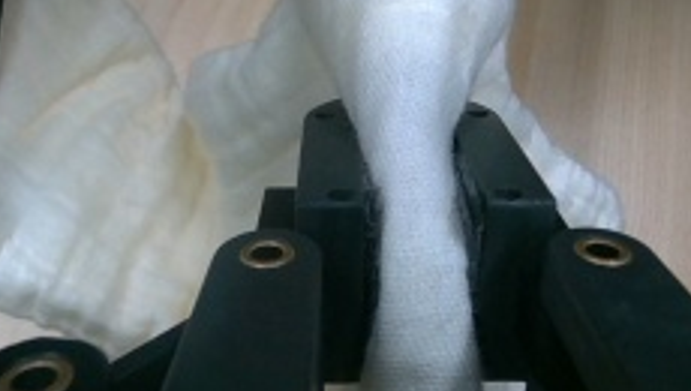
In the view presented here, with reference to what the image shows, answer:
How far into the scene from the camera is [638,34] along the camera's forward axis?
0.878ft

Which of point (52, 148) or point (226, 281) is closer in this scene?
point (226, 281)

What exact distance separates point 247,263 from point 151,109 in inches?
3.56

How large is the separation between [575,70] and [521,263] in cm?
20.5

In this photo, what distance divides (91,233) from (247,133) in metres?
0.040

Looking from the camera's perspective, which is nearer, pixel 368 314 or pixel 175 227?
pixel 368 314

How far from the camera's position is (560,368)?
0.226 feet

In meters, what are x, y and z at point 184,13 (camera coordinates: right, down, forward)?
(-0.067, -0.075, 0.267)

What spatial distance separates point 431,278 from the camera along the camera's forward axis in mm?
77

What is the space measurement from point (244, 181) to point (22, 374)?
89 millimetres

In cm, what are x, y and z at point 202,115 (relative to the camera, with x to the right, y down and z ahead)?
(-3.3, -1.8, 14.8)

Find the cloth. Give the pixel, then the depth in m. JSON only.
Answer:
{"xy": [410, 254], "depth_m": 0.079}

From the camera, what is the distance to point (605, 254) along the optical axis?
0.073 m

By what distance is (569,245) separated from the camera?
73 mm

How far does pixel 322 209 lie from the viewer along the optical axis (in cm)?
7.6

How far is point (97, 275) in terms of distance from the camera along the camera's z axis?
0.451 feet

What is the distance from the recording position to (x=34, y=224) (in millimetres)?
134

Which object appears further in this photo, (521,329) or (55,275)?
(55,275)
